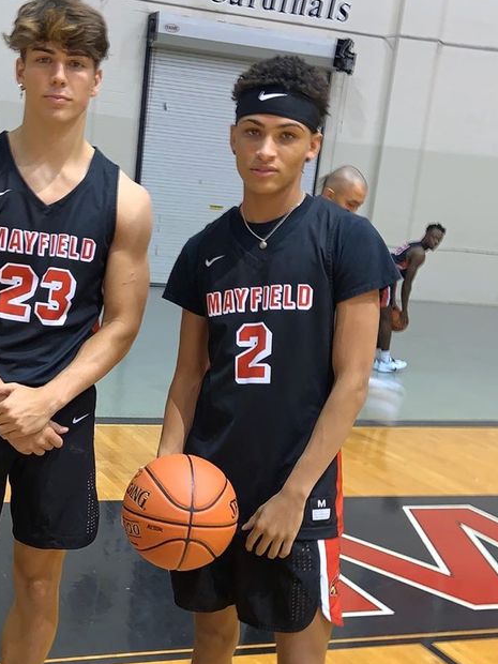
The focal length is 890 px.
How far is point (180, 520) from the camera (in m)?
1.806
